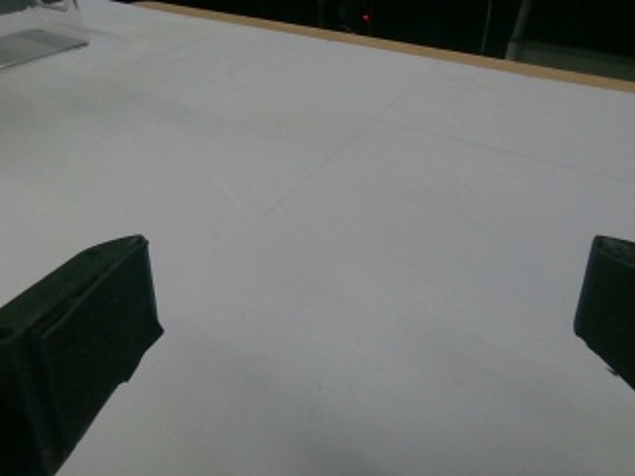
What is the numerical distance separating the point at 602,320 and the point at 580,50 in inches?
61.29

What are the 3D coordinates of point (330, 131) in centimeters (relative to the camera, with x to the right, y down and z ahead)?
(0.9, -7.0, 28.6)

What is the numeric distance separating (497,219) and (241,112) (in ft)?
0.632

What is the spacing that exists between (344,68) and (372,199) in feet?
0.659

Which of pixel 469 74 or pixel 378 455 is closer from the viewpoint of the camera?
pixel 378 455

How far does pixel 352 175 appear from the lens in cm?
24.6

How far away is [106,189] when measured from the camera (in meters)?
0.237

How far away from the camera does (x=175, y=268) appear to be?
18.9 cm

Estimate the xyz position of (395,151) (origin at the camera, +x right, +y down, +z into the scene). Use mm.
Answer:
(49, -54, 266)

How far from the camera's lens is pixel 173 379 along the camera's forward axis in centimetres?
14.7

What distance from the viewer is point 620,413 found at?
0.136m

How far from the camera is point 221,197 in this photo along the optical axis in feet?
0.753

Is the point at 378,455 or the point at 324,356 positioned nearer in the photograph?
the point at 378,455

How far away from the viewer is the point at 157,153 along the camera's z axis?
0.871 ft

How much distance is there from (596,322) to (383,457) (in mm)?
74

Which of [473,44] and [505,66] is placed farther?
[473,44]

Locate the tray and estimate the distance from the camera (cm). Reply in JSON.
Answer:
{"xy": [2, 48], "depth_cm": 38.2}

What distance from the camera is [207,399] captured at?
0.463ft
